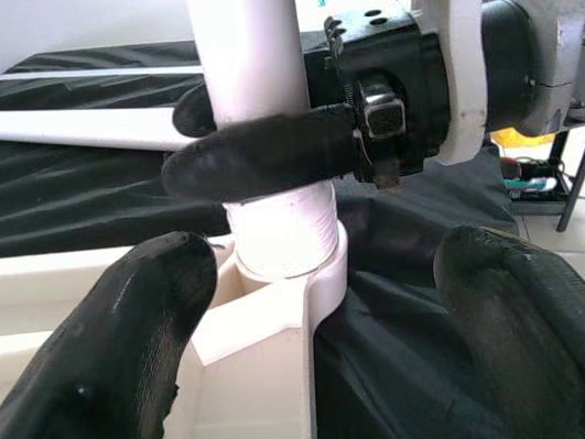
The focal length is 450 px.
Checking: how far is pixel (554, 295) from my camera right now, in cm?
6.6 cm

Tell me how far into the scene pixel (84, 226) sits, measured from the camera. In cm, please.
34.0 cm

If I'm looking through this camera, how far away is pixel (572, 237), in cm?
95.2 cm

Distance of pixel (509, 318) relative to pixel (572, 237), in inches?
41.1 in

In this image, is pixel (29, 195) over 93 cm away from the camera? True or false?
False

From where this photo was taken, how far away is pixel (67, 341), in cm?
6.1 cm

